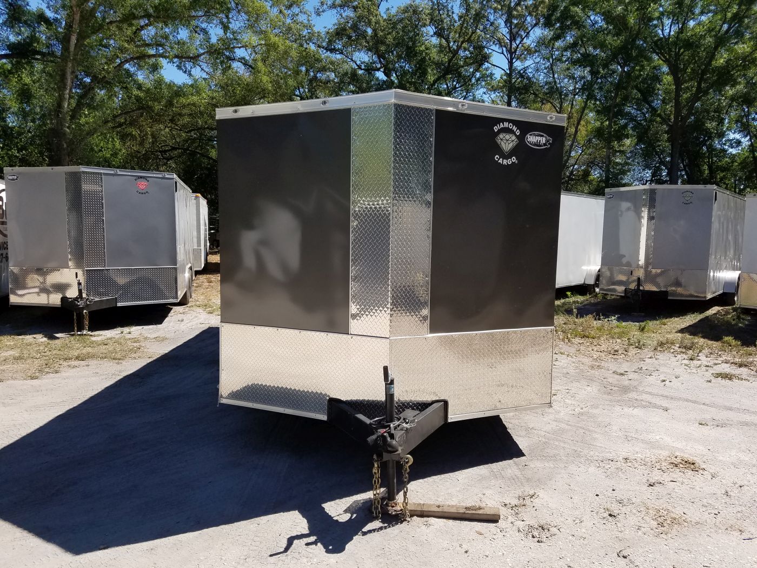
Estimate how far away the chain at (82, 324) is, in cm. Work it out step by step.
Opposite edges: (83, 310), (84, 334)
Physical size: about 35.6 cm
Size in the image = sqrt((84 - 83)^2 + (334 - 310)^2) = 24 px
Focal length: about 570 px
Distance = focal length * physical size / size in the image = 570 * 35.6 / 24 = 845.5 cm
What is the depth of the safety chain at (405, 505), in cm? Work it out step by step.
Opposite edges: (406, 454), (406, 520)
Physical size: about 37.0 cm
Size in the image = 520 - 454 = 66 px
Distance = focal length * physical size / size in the image = 570 * 37.0 / 66 = 319.5 cm
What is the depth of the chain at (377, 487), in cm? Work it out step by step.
Opposite edges: (376, 457), (376, 518)
Physical size: about 34.4 cm
Size in the image = 518 - 457 = 61 px
Distance = focal length * physical size / size in the image = 570 * 34.4 / 61 = 321.4 cm
